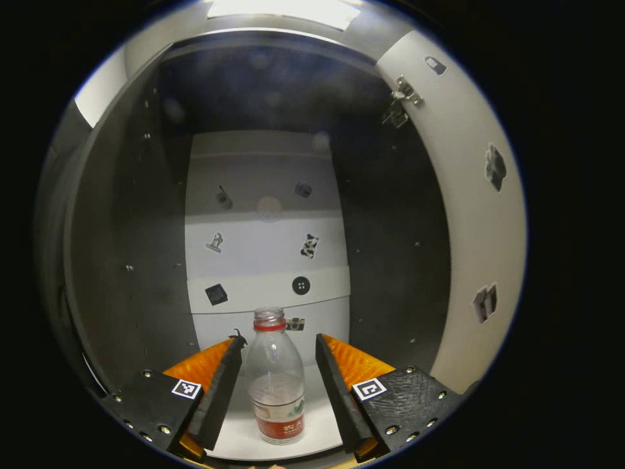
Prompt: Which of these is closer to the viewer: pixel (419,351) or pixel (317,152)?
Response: Pixel (419,351).

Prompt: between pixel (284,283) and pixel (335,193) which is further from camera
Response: Pixel (335,193).

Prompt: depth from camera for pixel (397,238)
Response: 27.8 cm.

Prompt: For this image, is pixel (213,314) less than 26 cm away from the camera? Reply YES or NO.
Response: NO.

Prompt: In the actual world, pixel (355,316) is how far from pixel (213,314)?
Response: 29.1 cm.

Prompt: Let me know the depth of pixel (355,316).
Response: 40.0 cm.

